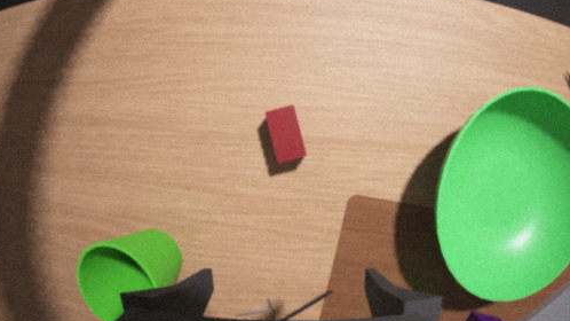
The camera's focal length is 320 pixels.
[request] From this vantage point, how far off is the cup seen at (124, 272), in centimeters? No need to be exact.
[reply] I'd estimate 28 centimetres.
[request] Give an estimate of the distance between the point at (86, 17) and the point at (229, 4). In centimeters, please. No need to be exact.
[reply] It's about 17 centimetres.
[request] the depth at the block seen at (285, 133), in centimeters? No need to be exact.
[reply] I'd estimate 26 centimetres.
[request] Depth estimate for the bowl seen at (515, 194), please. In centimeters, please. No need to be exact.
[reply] Roughly 27 centimetres.
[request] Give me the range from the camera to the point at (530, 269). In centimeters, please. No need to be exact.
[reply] Around 25 centimetres.
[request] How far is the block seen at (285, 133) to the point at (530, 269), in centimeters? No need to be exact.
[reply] Around 28 centimetres, point to point.
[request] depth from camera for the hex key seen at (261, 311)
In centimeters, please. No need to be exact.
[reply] 30 centimetres from the camera.
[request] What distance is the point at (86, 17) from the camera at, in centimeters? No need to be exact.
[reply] Close to 29 centimetres.
